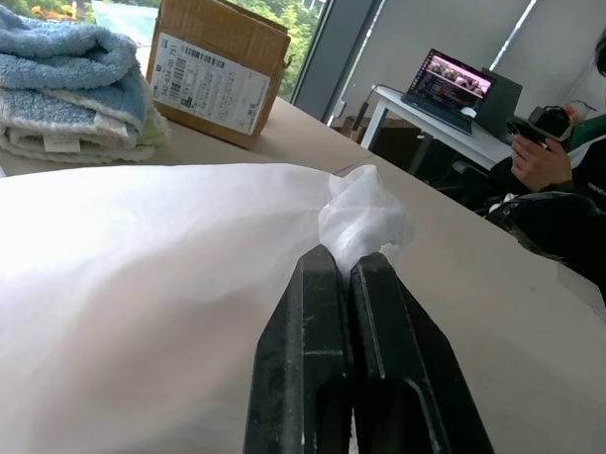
So is the surface at (18,154) further from the camera than 40cm, would you say?
Answer: no
Can you see a person?
Answer: yes
